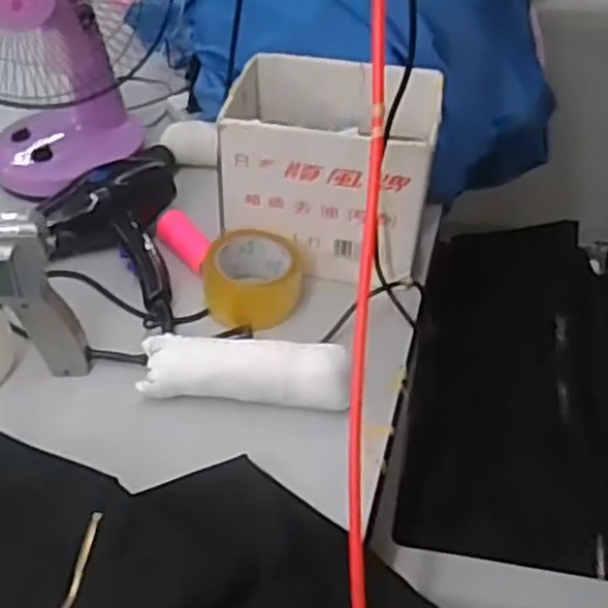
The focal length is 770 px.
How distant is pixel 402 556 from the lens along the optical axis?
75.3 cm

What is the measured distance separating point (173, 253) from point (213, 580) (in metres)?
0.456

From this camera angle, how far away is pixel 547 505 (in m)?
0.860

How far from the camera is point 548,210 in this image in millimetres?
2107

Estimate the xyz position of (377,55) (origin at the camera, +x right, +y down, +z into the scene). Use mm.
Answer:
(51, -175, 566)

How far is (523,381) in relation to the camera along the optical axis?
98.8 centimetres

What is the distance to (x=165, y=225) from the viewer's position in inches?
36.55

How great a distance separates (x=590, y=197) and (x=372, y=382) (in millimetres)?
1480

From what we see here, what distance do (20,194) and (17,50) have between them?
199 mm

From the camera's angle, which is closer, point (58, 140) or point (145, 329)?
point (145, 329)

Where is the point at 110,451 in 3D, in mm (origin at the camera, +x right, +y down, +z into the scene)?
(-178, 136, 696)

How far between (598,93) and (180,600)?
1.723m

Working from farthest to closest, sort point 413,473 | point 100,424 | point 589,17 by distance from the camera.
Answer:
point 589,17, point 413,473, point 100,424

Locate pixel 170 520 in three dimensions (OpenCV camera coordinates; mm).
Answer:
(-103, 168, 587)

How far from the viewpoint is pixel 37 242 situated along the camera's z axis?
2.234 feet

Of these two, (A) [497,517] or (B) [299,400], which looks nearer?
(B) [299,400]

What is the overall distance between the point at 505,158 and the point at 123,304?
651 millimetres

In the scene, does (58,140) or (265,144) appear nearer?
(265,144)

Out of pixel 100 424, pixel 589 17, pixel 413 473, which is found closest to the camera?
pixel 100 424

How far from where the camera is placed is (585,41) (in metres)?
1.866

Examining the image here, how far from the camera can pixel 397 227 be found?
841 mm

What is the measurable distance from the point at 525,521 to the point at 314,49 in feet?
2.176

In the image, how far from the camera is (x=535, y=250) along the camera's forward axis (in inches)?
50.21
